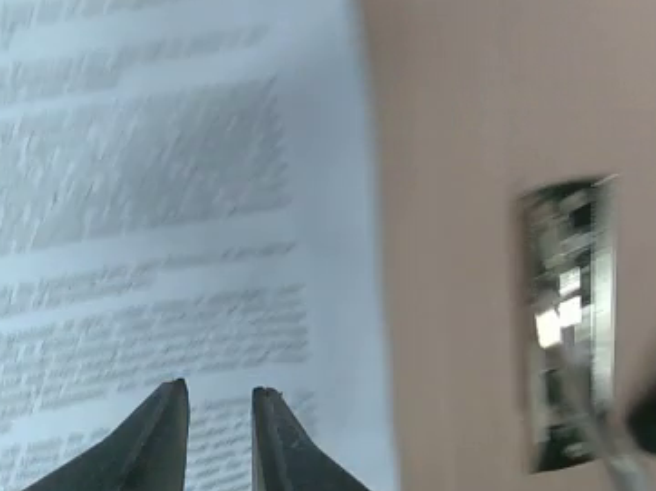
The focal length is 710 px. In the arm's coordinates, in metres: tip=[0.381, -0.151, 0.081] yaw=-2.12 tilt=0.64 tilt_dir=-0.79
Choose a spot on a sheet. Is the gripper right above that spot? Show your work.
Sheet: at (20, 140)
Spot straight below the gripper: (190, 321)
Offset right in the picture ~ -0.045 m
Offset up in the picture ~ 0.052 m
Picture right, in the arm's axes = (cos(yaw), sin(yaw)) = (cos(-2.12), sin(-2.12)) = (-0.522, -0.853)
Picture up, in the arm's axes = (-sin(yaw), cos(yaw)) = (0.853, -0.522)
Move = offset right * picture right + offset up * picture up = -0.045 * (-0.522, -0.853) + 0.052 * (0.853, -0.522) = (0.068, 0.011) m
Target = tip + move = (0.381, -0.151) + (0.068, 0.011) = (0.449, -0.140) m
Distance to move = sqrt(0.068**2 + 0.011**2) = 0.069 m
Lined up (within 0.02 m)? 0.069 >= 0.02, so no
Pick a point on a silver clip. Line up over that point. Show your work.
Silver clip: at (568, 216)
Spot straight below the gripper: (190, 321)
Offset right in the picture ~ 0.116 m
Offset up in the picture ~ 0.030 m
Picture right, in the arm's axes = (cos(yaw), sin(yaw)) = (cos(-2.12), sin(-2.12)) = (-0.522, -0.853)
Picture up, in the arm's axes = (-sin(yaw), cos(yaw)) = (0.853, -0.522)
Move = offset right * picture right + offset up * picture up = 0.116 * (-0.522, -0.853) + 0.030 * (0.853, -0.522) = (-0.035, -0.115) m
Target = tip + move = (0.381, -0.151) + (-0.035, -0.115) = (0.346, -0.266) m
Distance to move = sqrt((-0.035)**2 + (-0.115)**2) = 0.120 m
Already lined up (within 0.02 m)? 0.120 >= 0.02, so no
